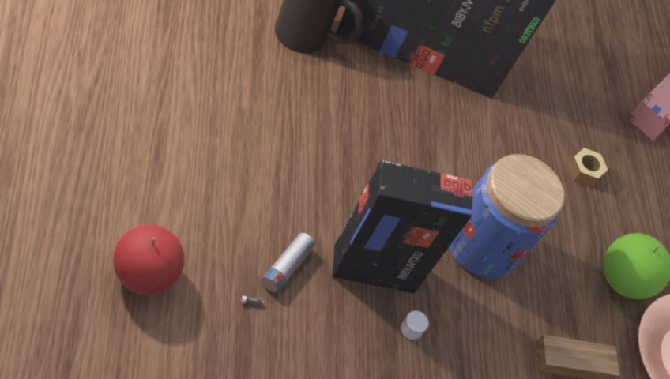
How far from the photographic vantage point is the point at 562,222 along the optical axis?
1.18 metres

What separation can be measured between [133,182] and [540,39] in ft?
1.96

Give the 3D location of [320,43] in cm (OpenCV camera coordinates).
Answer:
(-1.8, -17.6, 120.6)

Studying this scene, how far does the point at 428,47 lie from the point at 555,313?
35.3cm

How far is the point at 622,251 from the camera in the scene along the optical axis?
1106 mm

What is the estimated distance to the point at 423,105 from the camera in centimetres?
121.7

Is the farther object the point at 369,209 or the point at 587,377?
the point at 587,377

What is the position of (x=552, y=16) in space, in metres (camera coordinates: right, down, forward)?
(0.297, -0.235, 1.368)

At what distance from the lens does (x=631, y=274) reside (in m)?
1.09

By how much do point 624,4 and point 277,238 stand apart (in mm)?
674

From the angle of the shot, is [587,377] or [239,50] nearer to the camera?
[587,377]

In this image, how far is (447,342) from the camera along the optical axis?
1048 mm

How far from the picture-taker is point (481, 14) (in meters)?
1.15

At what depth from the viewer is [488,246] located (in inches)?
41.45

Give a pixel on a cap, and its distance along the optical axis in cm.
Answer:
[414, 324], 102.5 cm

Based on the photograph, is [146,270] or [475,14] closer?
[146,270]

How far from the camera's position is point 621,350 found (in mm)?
1102

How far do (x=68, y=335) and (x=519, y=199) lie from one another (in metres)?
0.46

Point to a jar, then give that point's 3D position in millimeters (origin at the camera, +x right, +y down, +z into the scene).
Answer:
(508,215), at (175, 27, 1011)
